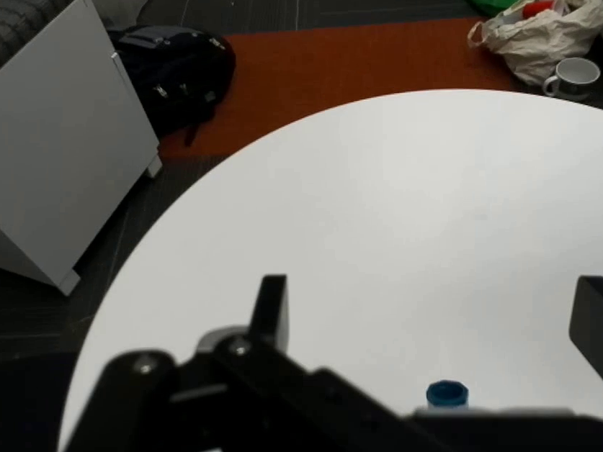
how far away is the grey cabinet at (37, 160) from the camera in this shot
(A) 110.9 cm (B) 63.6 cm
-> A
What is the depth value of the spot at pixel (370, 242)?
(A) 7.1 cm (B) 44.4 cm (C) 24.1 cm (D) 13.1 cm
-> B
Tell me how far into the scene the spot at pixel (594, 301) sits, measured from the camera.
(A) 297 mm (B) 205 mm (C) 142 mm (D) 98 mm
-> C
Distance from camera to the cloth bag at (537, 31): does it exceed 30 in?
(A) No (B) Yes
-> B
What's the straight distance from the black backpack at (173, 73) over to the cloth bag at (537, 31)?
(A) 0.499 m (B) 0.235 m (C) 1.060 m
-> C
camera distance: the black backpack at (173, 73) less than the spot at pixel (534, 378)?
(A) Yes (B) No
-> B
